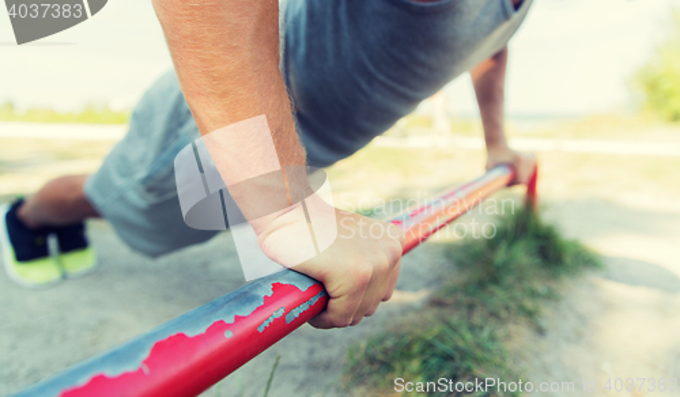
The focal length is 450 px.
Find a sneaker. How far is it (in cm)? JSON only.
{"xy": [75, 250], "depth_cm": 106.5}
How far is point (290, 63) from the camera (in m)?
0.719
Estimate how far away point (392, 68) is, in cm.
68.7
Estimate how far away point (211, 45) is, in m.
0.407
